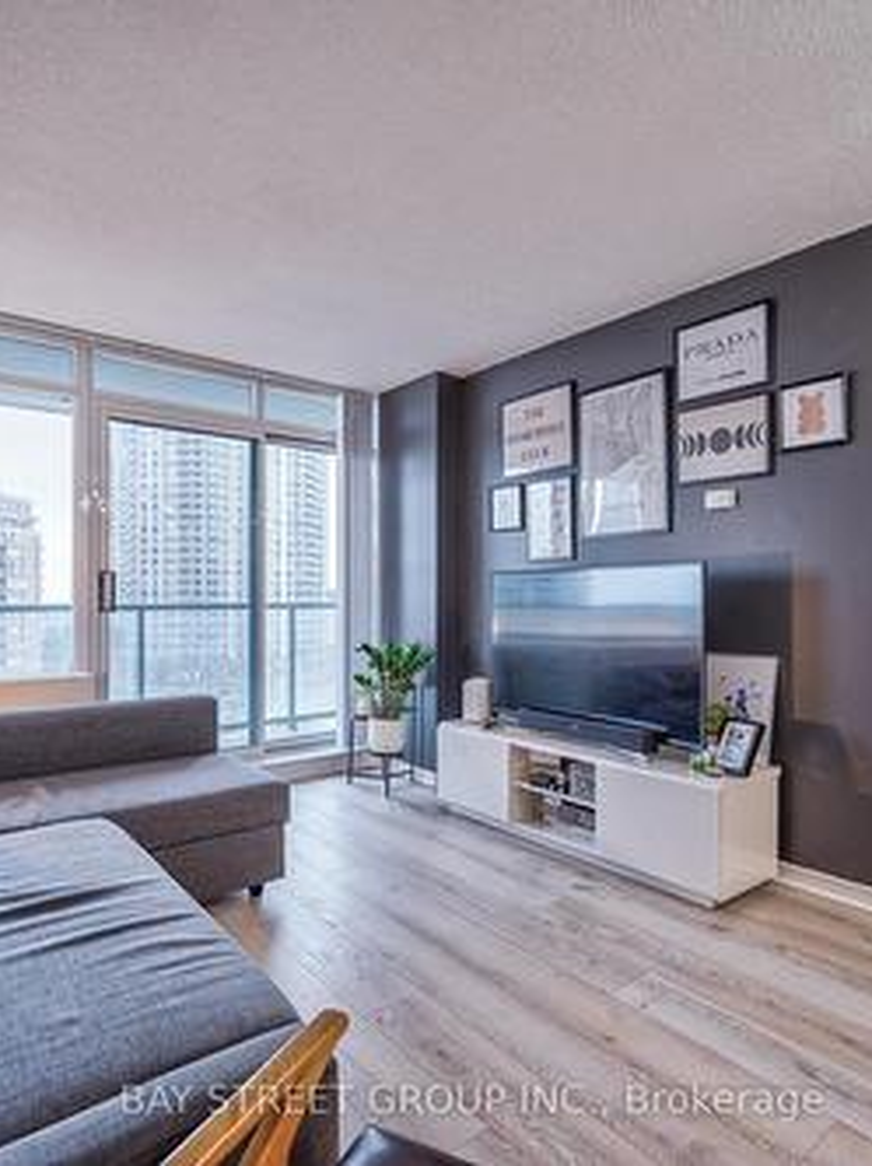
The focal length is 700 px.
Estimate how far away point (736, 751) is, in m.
2.59
